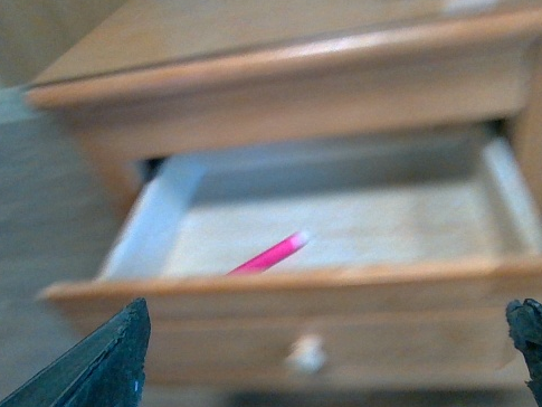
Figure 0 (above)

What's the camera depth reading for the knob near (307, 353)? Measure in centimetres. roughly 32.0 cm
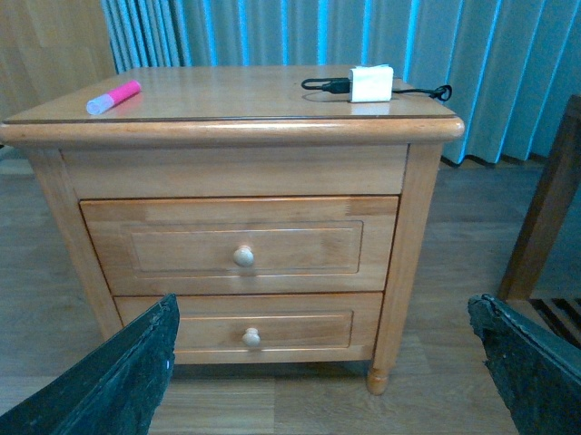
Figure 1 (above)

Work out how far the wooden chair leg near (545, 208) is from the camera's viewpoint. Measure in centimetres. roughly 64.4 cm
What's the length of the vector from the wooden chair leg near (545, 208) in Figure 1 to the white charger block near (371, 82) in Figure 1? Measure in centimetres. roughly 45.6 cm
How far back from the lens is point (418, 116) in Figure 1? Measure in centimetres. roughly 37.3 cm
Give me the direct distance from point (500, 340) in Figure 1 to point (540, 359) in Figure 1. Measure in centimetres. roughly 1.2 cm
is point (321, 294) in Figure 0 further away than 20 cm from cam yes
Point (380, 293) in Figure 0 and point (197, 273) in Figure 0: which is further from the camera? point (197, 273) in Figure 0
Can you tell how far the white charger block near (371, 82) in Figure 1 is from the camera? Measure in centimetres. roughly 40.8 cm
